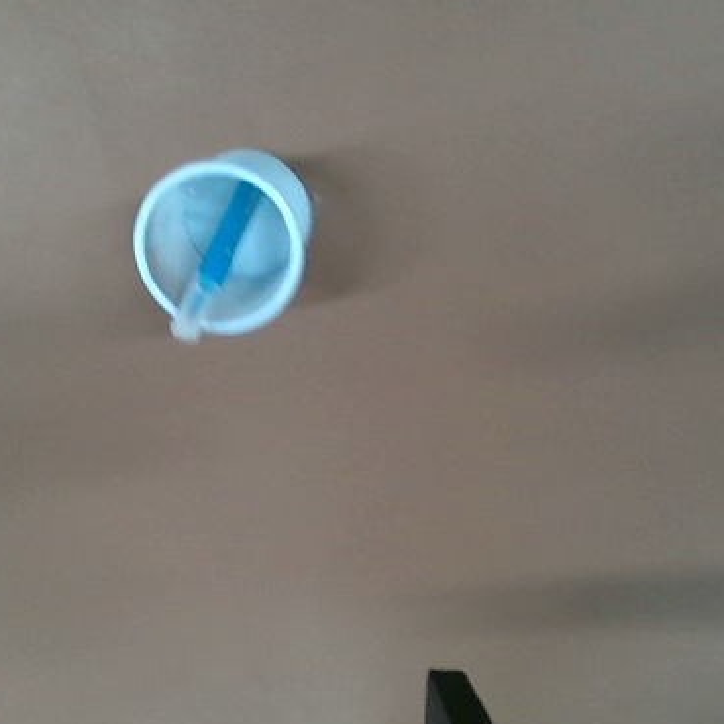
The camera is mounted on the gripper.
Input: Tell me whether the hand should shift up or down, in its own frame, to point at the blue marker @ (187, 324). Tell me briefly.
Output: Move the gripper up.
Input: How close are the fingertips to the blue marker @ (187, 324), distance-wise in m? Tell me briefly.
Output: That's about 0.270 m.
